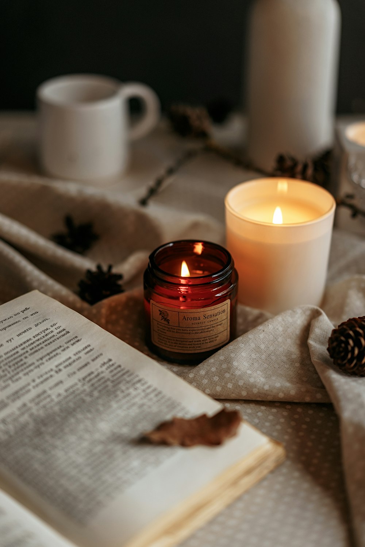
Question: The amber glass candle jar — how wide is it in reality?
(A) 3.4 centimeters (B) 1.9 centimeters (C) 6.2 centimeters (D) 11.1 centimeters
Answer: C

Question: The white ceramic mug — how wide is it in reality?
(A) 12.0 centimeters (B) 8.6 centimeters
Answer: A

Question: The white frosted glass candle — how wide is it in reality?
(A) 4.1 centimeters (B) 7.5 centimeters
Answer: B

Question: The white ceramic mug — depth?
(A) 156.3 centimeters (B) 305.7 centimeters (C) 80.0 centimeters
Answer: C

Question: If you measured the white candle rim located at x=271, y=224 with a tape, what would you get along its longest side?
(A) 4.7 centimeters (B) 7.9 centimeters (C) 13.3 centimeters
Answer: B

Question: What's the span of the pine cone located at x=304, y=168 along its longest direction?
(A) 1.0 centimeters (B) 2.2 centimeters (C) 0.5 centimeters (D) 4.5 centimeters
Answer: D

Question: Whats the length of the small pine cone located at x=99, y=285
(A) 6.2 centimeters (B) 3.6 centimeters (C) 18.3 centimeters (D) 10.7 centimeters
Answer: B

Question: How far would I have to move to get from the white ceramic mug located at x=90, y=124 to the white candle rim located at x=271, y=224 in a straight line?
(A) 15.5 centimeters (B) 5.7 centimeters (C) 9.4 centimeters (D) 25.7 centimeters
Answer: D

